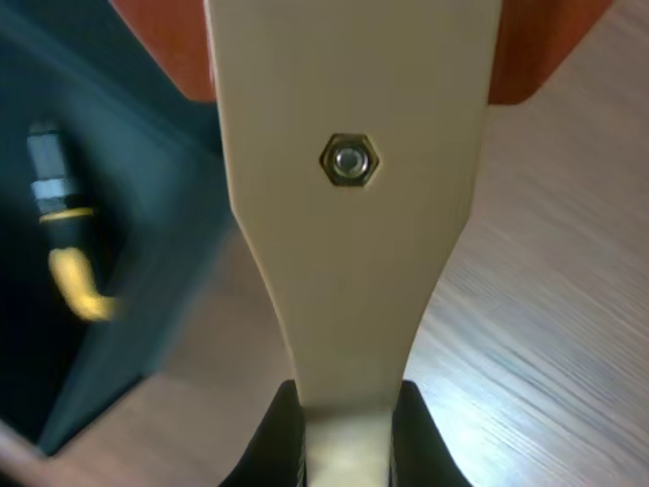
<question>I wonder if the spot @ (x=350, y=271) is further away from the camera than the surface at (x=75, y=106).</question>
<answer>no</answer>
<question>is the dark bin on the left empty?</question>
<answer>No, there's a tool-like item lying in it.</answer>
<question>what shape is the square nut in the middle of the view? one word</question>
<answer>Hexagonal</answer>
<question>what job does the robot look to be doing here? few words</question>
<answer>Handling a flat beige part</answer>
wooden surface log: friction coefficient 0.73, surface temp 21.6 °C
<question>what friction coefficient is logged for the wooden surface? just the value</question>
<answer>0.73</answer>
<question>Depth check: which is nearer the camera, the surface at (x=14, y=260) or the surface at (x=502, y=177)?</question>
<answer>the surface at (x=502, y=177)</answer>
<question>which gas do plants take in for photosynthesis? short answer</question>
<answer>Carbon dioxide</answer>
